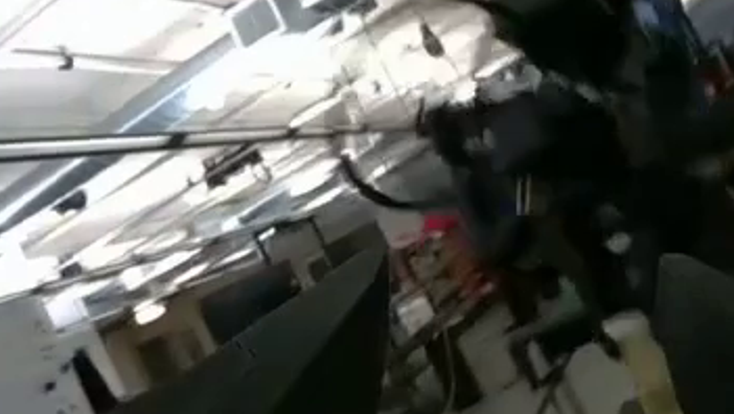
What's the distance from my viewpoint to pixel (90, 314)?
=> Approximately 522.2cm.
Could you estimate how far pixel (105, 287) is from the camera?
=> It's about 525.2cm away.
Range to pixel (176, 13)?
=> About 373.5cm.
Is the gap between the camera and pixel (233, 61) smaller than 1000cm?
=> Yes.
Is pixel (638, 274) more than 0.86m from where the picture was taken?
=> No.
